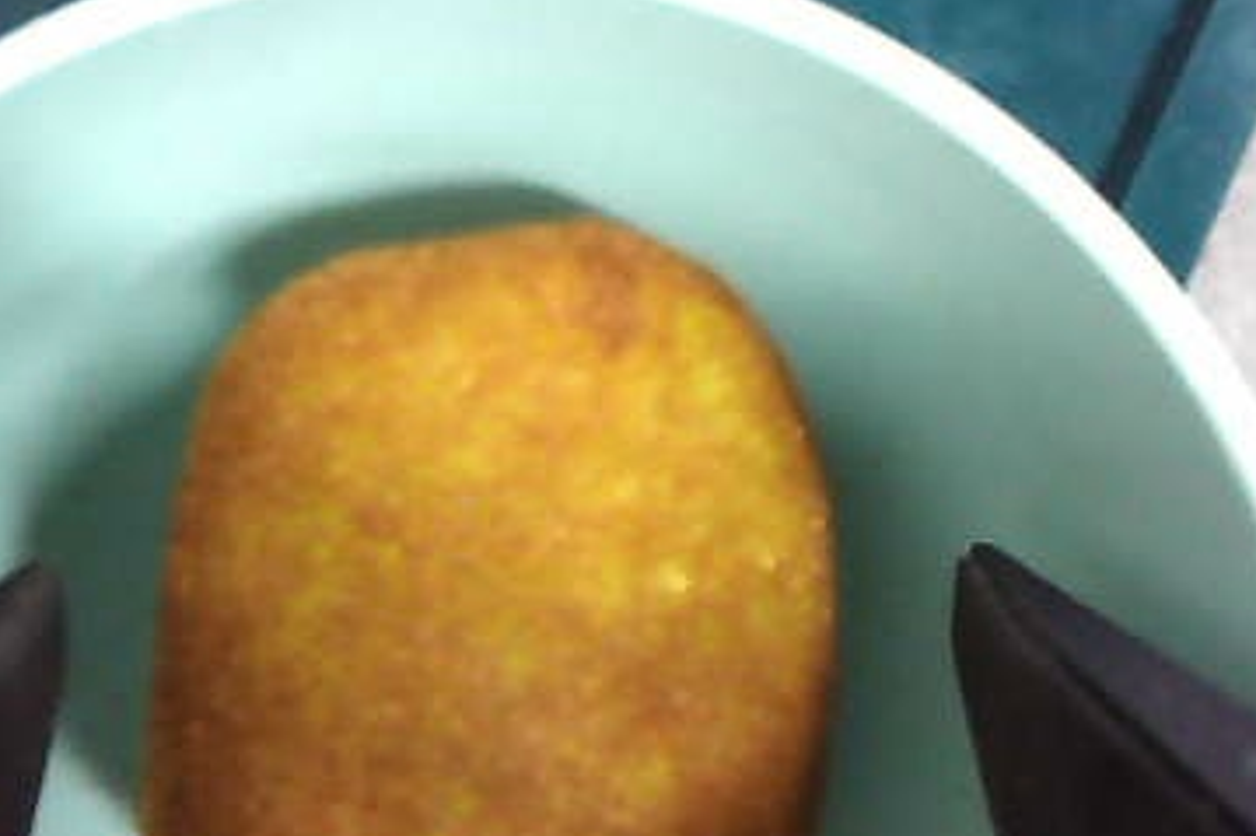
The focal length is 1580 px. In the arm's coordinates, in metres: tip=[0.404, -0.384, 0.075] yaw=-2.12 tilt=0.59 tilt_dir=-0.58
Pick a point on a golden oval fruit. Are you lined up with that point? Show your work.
Golden oval fruit: pixel (491, 634)
Going straight down, the gripper lands at: (528, 600)
Error right in the picture ≈ -0.003 m
Error up in the picture ≈ -0.003 m
Picture right, in the arm's axes = (cos(yaw), sin(yaw)) = (cos(-2.12), sin(-2.12)) = (-0.522, -0.853)
Picture up, in the arm's axes = (-sin(yaw), cos(yaw)) = (0.853, -0.522)
Move = error right × picture right + error up × picture up = -0.003 × (-0.522, -0.853) + (-0.003) × (0.853, -0.522) = (-0.001, 0.004) m
New position = tip + move = (0.404, -0.384) + (-0.001, 0.004) = (0.403, -0.380) m
Distance to move = √((-0.001)² + 0.004²) = 0.004 m
Lined up (within 0.02 m)? 0.004 < 0.02, so yes
